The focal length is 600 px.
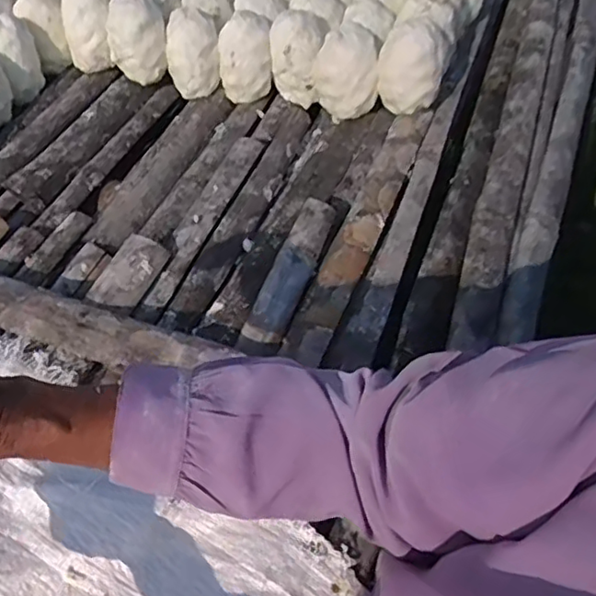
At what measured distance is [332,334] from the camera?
613 millimetres

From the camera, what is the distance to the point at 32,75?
2.623 ft

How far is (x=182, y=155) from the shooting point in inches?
31.15

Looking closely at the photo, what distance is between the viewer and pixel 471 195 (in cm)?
75.8

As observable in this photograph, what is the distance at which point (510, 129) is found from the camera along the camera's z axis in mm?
786

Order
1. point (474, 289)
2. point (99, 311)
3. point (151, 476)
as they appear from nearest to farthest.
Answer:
1. point (151, 476)
2. point (99, 311)
3. point (474, 289)

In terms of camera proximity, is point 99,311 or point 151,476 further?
point 99,311

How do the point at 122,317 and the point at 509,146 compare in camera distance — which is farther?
the point at 509,146

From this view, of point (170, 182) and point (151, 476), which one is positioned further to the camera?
point (170, 182)

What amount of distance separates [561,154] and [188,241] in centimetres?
46.4

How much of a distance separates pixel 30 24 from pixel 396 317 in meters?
0.649

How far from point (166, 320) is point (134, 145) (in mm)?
302

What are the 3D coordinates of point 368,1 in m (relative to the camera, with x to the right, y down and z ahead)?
(0.090, -0.397, 0.835)

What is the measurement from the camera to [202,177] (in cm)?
76.7

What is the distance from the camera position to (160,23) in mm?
803

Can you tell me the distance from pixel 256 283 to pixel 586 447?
45.3 centimetres

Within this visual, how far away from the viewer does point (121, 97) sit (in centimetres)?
82.3

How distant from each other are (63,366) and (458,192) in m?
0.503

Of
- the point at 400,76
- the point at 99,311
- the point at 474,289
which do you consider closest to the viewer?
the point at 99,311

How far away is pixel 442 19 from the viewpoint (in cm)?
78.9

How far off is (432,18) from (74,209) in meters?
0.497

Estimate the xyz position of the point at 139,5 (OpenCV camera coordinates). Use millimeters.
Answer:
(-211, -385, 783)

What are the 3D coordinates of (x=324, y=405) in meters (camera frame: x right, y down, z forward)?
(0.014, 0.061, 0.340)
